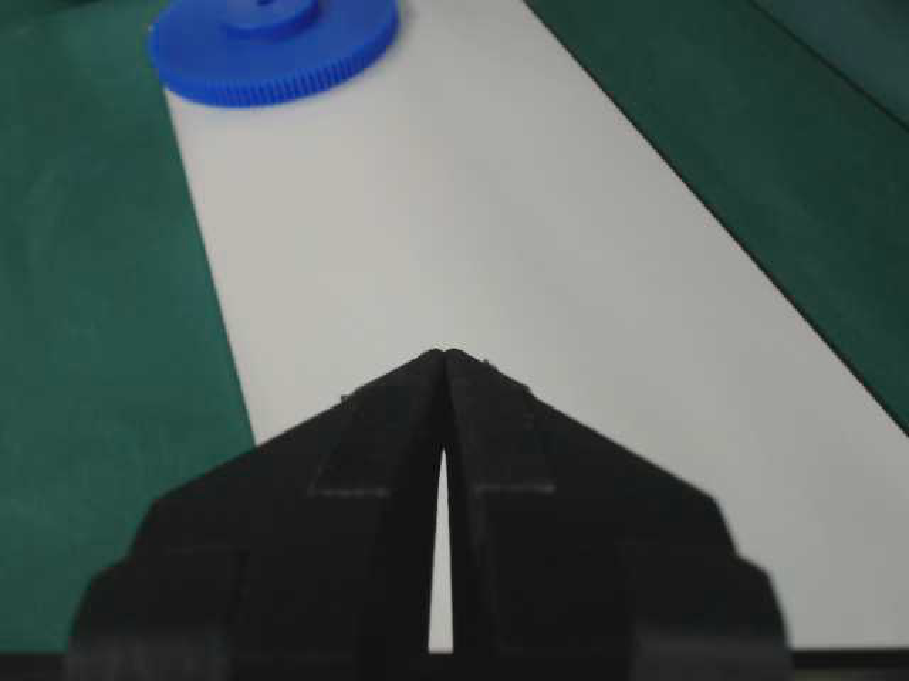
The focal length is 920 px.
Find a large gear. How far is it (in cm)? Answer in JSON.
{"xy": [271, 48], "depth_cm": 50.5}
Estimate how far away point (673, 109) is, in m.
0.445
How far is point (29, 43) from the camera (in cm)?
60.0
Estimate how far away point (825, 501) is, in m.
0.299
